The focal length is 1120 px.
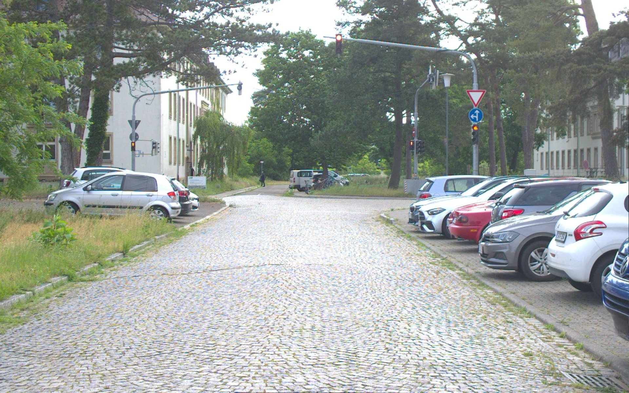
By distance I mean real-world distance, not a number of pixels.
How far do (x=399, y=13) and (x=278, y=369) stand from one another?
6643cm

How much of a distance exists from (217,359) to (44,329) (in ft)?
8.61

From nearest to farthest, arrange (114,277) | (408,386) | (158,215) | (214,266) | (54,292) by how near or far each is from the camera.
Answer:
(408,386)
(54,292)
(114,277)
(214,266)
(158,215)

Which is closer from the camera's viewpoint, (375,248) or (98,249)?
(98,249)

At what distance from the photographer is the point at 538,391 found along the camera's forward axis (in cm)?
829

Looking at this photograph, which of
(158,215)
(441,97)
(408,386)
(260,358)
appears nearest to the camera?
(408,386)

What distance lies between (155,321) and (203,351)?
7.13 ft

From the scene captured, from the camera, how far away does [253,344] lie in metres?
9.72

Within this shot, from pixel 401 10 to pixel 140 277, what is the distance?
5898cm

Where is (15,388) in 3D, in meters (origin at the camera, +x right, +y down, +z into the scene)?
(-2.13, 1.40, 8.05)

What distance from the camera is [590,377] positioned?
29.9 feet

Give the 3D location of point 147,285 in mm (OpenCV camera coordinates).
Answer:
(-2198, 1229, 14964)

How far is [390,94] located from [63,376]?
65.4 meters

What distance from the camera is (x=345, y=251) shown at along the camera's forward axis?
2133cm

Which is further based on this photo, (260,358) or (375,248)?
(375,248)

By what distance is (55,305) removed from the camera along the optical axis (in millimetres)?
13203

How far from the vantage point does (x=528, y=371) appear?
8997 mm

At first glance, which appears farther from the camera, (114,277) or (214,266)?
(214,266)

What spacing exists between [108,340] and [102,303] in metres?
3.04

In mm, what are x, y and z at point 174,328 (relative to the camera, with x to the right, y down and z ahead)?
(-1313, 1295, 10714)

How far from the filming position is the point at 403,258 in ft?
65.5

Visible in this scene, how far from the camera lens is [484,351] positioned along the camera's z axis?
32.2ft

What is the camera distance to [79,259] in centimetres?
1725
